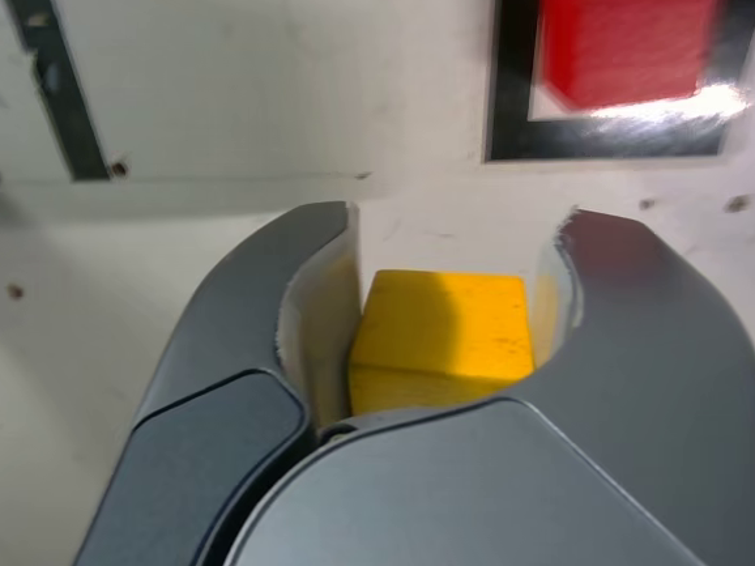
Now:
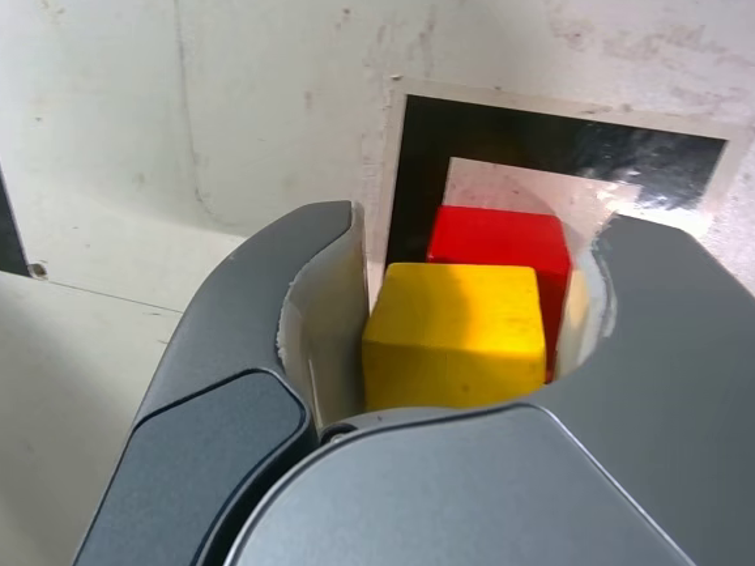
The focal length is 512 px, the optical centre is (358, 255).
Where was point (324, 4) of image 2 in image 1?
out of view
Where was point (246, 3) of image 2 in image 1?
out of view
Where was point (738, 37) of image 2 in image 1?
out of view
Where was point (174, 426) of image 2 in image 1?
on the gripper
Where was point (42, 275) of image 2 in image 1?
[123, 174]
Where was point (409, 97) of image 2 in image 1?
out of view
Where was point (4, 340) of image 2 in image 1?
[84, 267]
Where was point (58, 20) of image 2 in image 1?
out of view
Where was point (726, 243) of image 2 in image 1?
out of view
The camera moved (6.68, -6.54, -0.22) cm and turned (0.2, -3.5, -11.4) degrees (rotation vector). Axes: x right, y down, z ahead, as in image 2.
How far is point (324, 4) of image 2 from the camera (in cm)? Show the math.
Same point in image 1: out of view, so can't triangulate
Estimated depth: about 15.7 cm
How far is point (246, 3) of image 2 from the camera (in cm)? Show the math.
Same point in image 1: out of view, so can't triangulate
Estimated depth: about 16.2 cm
